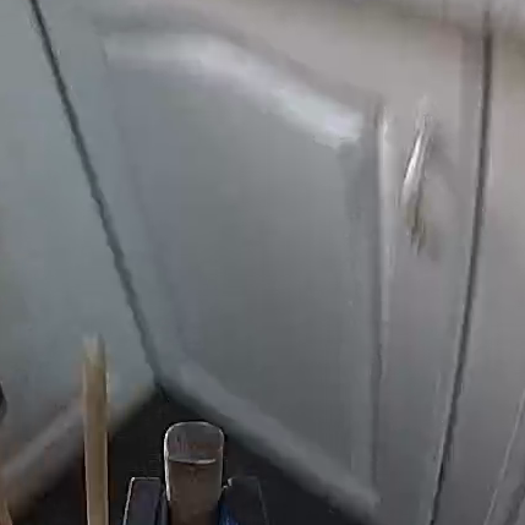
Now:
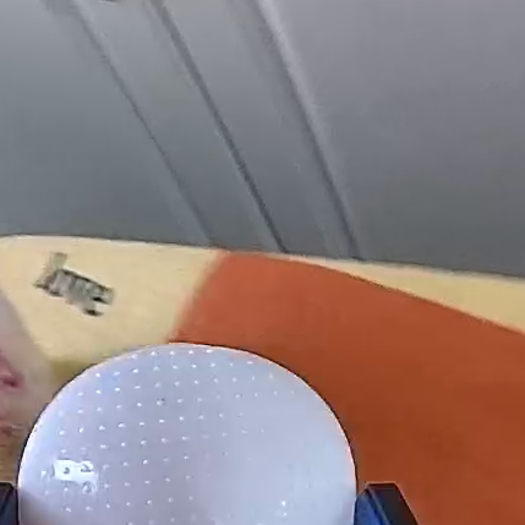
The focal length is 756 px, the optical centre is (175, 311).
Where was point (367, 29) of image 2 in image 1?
out of view
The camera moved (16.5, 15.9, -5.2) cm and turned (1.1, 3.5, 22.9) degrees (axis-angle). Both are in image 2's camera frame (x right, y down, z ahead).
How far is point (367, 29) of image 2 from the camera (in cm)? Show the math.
Same point in image 1: out of view, so can't triangulate
Depth ~ 49.8 cm
